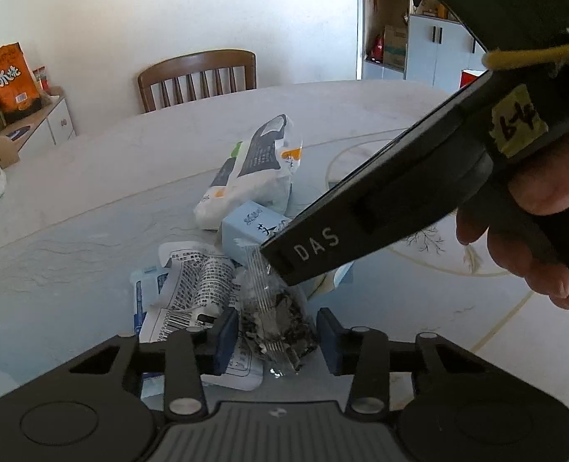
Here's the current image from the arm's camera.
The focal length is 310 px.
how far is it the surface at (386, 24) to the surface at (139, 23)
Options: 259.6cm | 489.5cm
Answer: 259.6cm
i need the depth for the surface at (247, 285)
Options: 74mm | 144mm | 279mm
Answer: 144mm
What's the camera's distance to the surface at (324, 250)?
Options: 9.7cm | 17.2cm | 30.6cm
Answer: 9.7cm
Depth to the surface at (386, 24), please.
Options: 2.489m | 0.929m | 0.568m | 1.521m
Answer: 2.489m
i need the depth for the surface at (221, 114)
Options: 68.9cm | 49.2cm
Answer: 49.2cm
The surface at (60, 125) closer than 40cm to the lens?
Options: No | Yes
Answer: No
